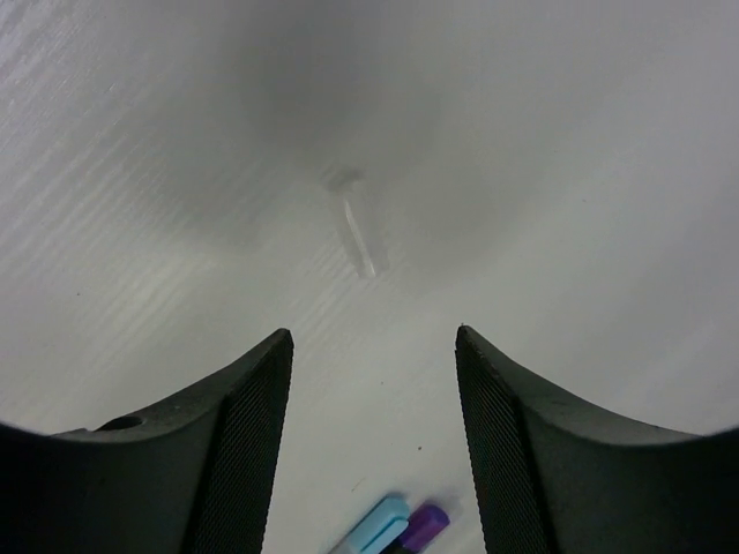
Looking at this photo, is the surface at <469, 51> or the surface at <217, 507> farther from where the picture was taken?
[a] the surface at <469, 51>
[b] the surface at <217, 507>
[a]
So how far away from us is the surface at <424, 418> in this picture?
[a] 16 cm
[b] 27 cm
[b]
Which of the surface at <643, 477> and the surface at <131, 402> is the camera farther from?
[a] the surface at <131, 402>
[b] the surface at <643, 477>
[a]
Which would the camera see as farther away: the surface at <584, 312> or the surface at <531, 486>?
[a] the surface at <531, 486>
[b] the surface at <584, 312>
[b]
